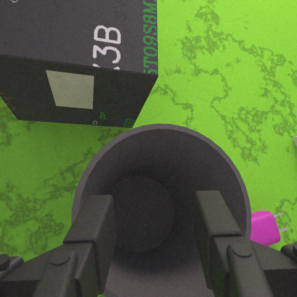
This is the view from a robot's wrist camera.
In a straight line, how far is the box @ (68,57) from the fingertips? approx. 87 mm
